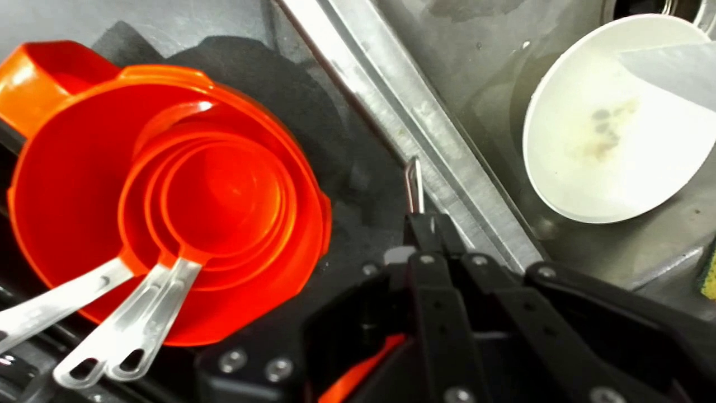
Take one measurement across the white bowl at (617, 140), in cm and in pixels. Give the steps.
True size: about 17.3 cm
Opposite edges: (610, 23), (626, 218)
Apparent size = sqrt((626 - 610)^2 + (218 - 23)^2) = 196 px
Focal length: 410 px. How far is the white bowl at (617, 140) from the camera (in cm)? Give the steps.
Distance from the camera = focal length * true size / apparent size = 410 * 17.3 / 196 = 36.2 cm
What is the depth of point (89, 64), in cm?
20.8
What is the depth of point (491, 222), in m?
0.301
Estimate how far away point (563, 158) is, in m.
0.377
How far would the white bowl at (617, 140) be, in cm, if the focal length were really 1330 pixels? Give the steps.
Distance from the camera = focal length * true size / apparent size = 1330 * 17.3 / 196 = 117.4 cm
